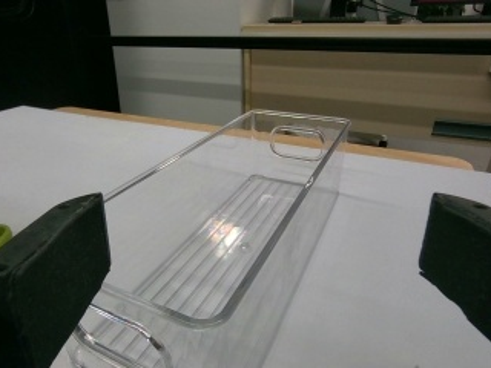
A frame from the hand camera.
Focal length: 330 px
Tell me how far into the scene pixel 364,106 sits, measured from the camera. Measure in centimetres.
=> 139.4
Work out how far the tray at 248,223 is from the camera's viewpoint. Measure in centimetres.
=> 28.5
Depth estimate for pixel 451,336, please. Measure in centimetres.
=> 18.5
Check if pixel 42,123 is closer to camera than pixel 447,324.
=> no
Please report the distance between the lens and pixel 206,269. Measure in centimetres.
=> 23.2
